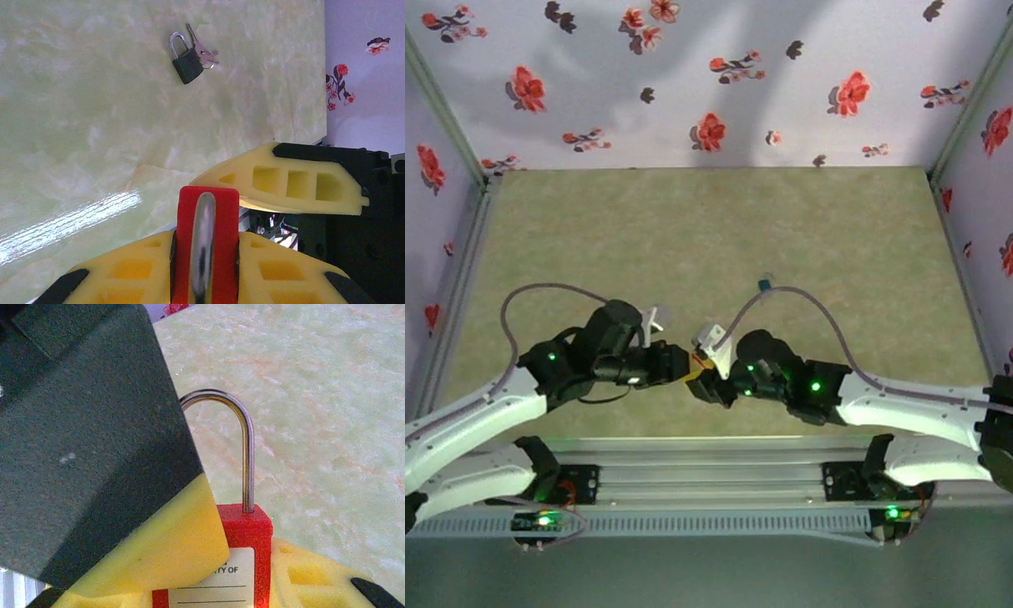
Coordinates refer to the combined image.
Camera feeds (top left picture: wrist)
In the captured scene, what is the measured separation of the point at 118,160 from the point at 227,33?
0.732ft

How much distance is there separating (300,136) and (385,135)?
0.831ft

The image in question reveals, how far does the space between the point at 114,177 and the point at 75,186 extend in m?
0.035

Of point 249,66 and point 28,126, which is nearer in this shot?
point 28,126

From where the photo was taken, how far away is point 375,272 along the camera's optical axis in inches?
4.06

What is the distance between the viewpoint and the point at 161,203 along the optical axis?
0.269 m

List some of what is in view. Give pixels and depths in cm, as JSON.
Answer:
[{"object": "small dark padlock", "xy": [187, 66], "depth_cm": 26.8}]

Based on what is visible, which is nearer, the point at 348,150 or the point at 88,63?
the point at 348,150

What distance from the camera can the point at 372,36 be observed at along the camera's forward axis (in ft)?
1.846

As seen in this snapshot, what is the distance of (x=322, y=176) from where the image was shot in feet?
0.319

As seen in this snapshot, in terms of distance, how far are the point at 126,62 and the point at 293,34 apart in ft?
1.201

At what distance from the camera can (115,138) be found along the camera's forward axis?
226 millimetres

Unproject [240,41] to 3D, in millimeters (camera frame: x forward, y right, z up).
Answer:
(348, 53, 155)

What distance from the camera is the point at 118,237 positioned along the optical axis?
23.4cm

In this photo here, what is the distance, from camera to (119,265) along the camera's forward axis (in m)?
0.070

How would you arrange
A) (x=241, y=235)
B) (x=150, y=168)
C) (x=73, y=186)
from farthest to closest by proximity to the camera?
(x=150, y=168) → (x=73, y=186) → (x=241, y=235)

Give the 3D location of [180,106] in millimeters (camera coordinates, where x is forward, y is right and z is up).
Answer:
(279, -24, 50)

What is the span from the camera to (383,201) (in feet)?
0.315
